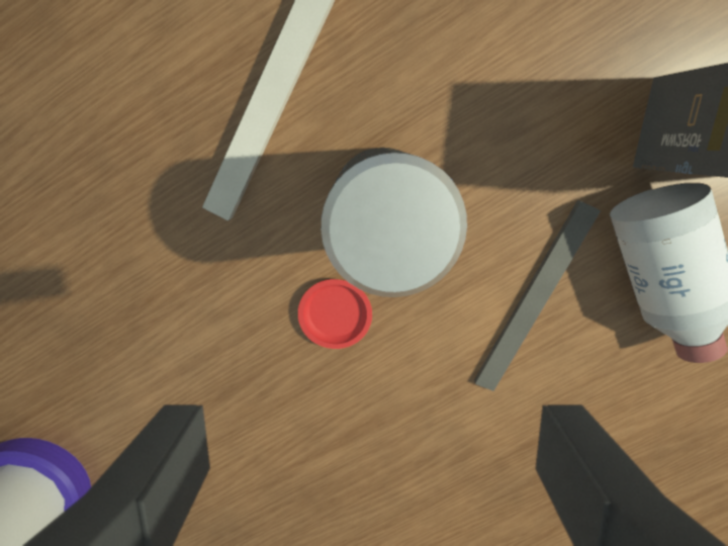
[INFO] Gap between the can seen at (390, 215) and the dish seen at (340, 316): 31 mm
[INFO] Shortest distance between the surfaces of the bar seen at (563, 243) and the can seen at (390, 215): 93 mm
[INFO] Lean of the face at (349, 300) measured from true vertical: 90°
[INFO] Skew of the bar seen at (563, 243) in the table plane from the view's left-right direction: 66°
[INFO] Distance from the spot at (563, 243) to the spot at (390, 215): 179 mm
